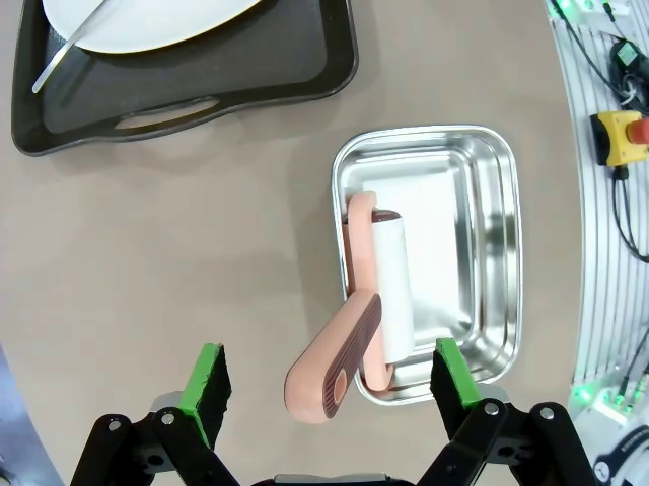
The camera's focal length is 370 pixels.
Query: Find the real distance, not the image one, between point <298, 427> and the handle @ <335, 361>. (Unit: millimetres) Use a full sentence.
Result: Between point <298, 427> and the handle @ <335, 361>, the distance is 198 mm.
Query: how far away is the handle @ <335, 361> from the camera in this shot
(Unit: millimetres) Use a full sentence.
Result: From the viewpoint of this photo, the handle @ <335, 361> is 140 mm away.
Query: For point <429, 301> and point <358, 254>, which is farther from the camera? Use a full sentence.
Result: Of point <429, 301> and point <358, 254>, the more distant from the viewpoint is point <429, 301>.
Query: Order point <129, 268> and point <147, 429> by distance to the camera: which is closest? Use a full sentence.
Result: Between point <129, 268> and point <147, 429>, the one that comes first in depth is point <147, 429>.
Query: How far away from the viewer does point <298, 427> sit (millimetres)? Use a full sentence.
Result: The estimated depth of point <298, 427> from the camera is 299 mm.
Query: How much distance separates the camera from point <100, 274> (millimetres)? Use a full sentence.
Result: The camera sees point <100, 274> at a depth of 266 mm.
